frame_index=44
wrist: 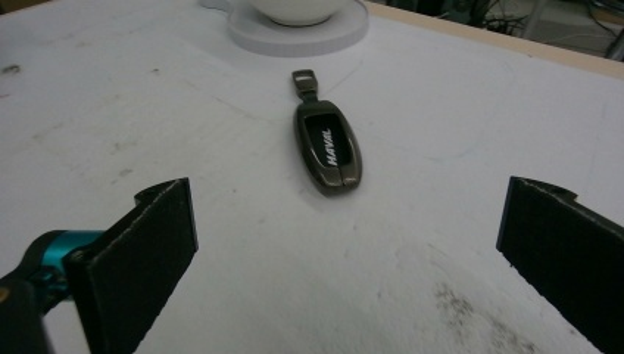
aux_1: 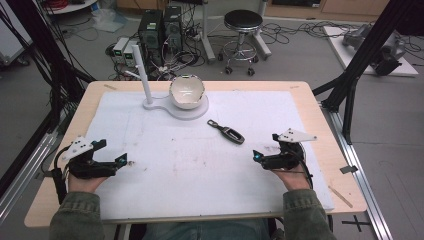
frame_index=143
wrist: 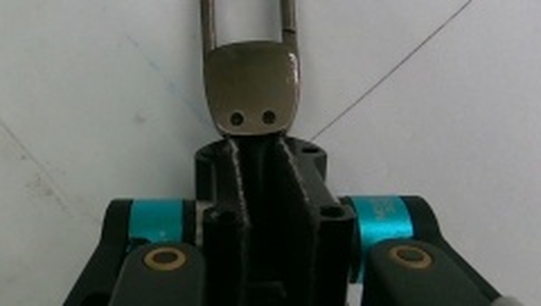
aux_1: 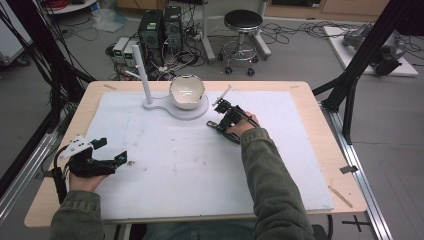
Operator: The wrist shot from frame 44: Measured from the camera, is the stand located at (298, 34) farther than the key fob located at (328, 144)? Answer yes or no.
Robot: yes
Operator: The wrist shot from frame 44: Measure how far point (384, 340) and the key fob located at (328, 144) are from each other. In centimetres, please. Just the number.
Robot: 12.2
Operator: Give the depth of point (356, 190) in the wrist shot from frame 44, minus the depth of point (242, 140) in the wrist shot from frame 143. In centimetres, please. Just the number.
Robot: 11.6
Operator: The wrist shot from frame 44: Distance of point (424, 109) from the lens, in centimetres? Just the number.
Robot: 26.7
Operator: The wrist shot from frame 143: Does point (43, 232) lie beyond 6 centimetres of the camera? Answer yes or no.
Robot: yes
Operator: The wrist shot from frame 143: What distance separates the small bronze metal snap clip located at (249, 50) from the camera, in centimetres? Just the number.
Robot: 9.2
